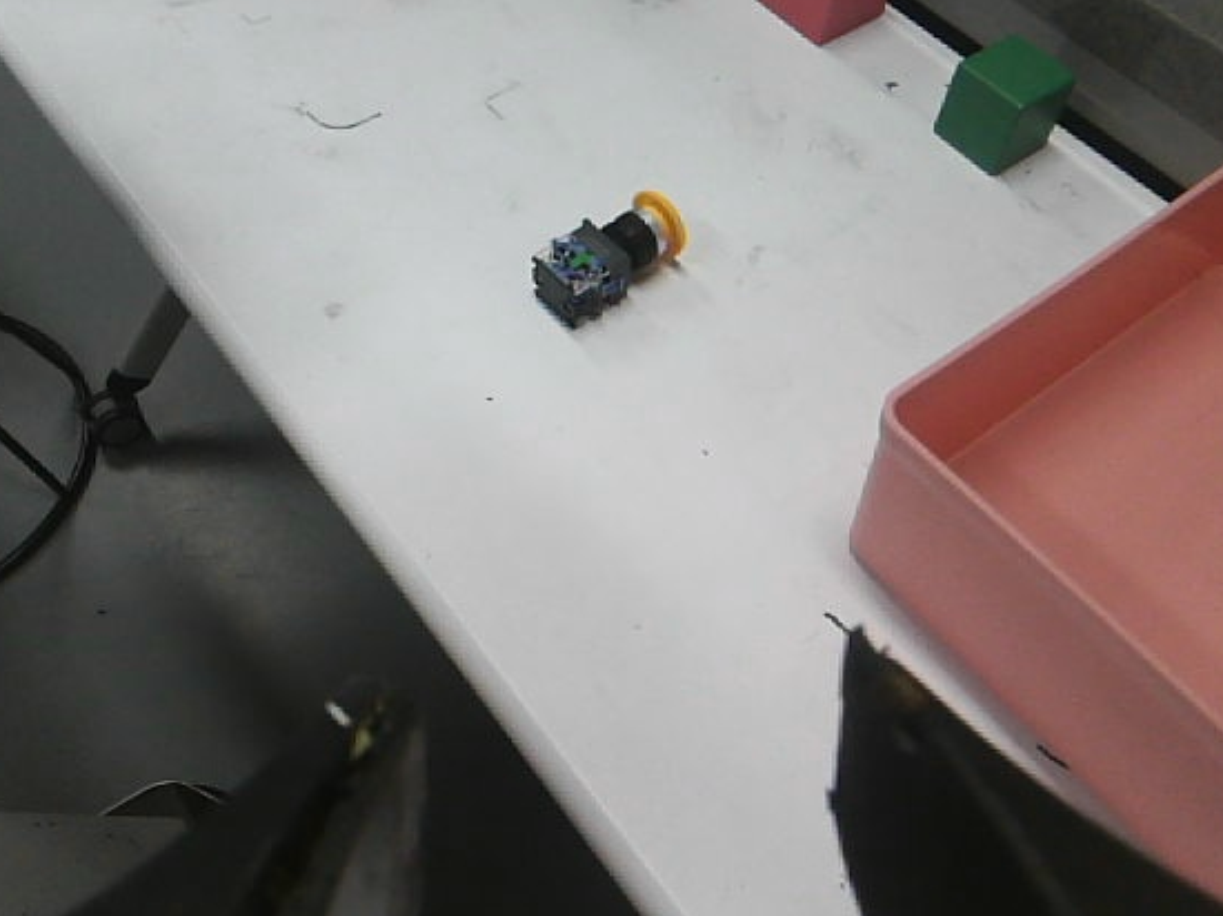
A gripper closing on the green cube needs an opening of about 6.4 cm.
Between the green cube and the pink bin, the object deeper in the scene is the green cube.
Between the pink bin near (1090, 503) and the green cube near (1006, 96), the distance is 23.2 cm.
